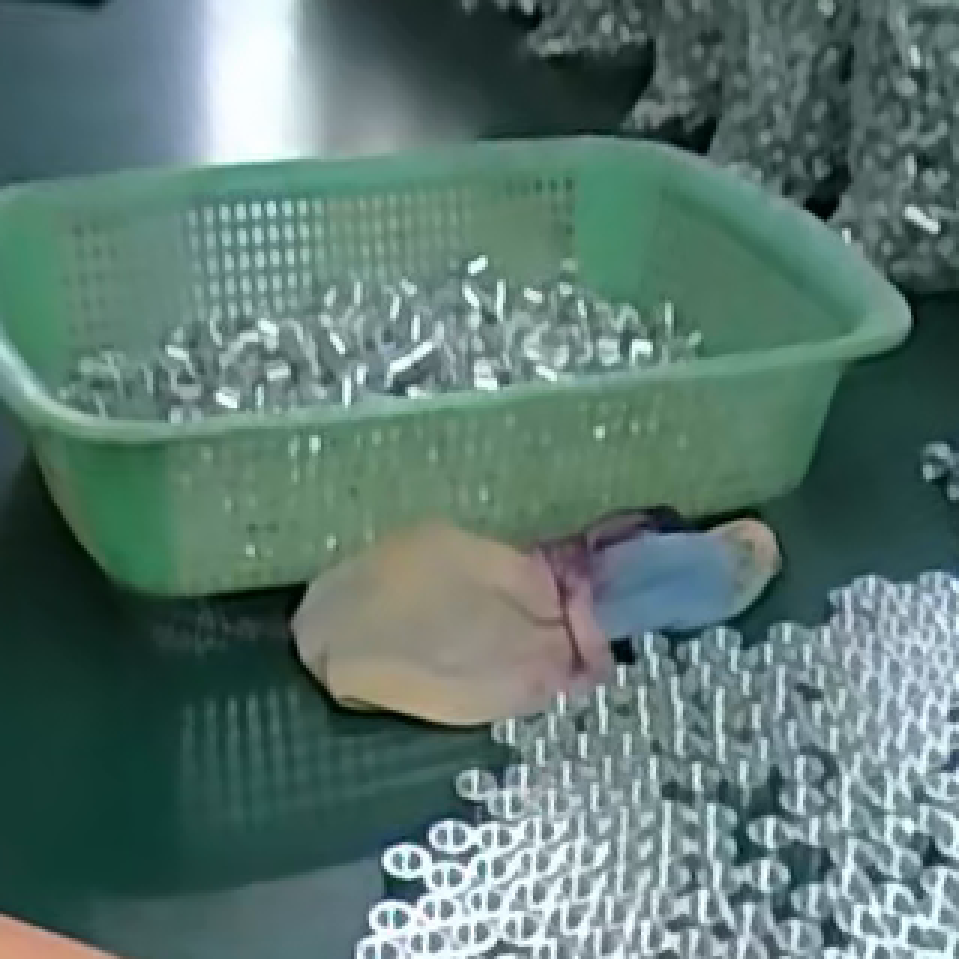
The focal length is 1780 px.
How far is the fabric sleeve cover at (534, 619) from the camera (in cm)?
54.6
